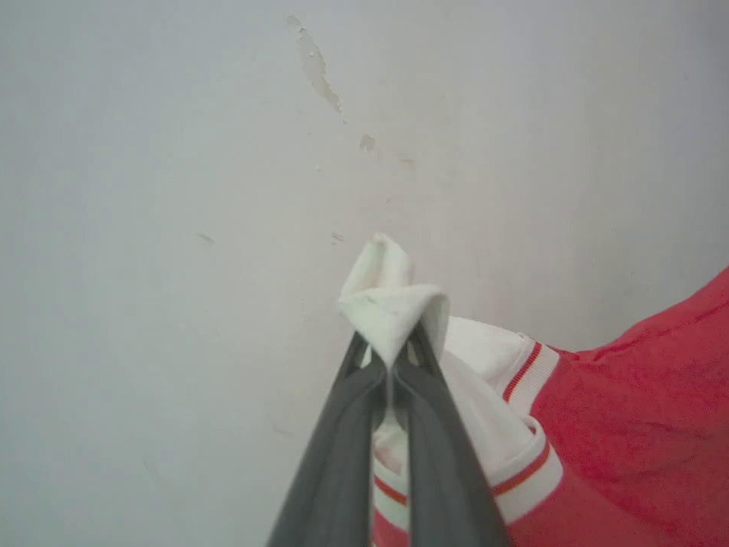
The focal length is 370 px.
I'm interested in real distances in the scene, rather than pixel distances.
d(point column 213, row 178, point column 32, row 487): 32.8 cm.
point column 83, row 386 camera range: 34.7 cm.
point column 619, row 177 range from camera: 44.8 cm.
depth of point column 454, row 105: 39.3 cm.
point column 560, row 308 range from camera: 46.3 cm.
